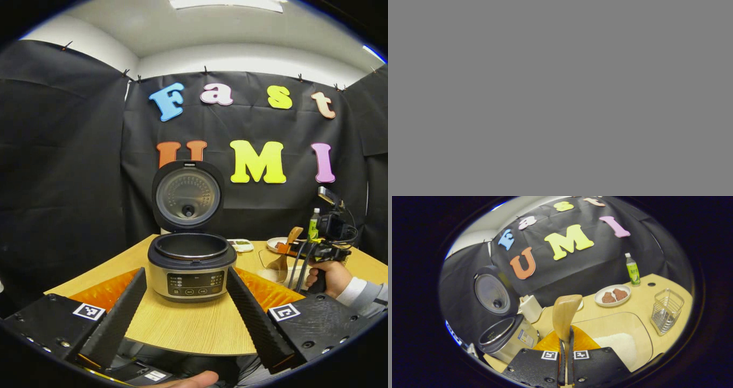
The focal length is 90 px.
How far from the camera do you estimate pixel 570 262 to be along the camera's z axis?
2.095 feet

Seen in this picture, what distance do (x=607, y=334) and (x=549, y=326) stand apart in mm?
300

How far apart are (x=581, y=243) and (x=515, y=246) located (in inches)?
27.23

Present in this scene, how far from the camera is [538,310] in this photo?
596mm

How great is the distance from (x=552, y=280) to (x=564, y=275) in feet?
0.362

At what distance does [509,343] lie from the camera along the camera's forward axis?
137 millimetres

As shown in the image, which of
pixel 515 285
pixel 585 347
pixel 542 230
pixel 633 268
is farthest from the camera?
pixel 515 285

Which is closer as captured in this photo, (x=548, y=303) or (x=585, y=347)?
(x=585, y=347)

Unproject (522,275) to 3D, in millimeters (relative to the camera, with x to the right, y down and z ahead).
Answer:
(-408, -206, 763)

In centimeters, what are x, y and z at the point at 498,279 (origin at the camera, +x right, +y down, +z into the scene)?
(-20.4, -5.3, 20.6)

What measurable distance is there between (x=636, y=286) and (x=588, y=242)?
20.00 inches

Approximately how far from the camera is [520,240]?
648 millimetres

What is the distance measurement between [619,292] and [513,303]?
1.661 ft

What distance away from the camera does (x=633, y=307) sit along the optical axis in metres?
0.264

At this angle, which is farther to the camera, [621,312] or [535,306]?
[535,306]

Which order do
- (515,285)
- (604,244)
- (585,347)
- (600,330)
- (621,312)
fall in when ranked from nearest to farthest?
(585,347) → (600,330) → (621,312) → (604,244) → (515,285)

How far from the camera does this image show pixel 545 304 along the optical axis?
800 millimetres

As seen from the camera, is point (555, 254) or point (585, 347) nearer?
point (585, 347)

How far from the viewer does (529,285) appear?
779 mm

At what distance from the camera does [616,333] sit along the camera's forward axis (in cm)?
20.4

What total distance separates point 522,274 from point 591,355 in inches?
34.58

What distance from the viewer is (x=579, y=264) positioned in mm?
625

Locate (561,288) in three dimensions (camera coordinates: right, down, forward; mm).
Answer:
(-18, -55, 720)
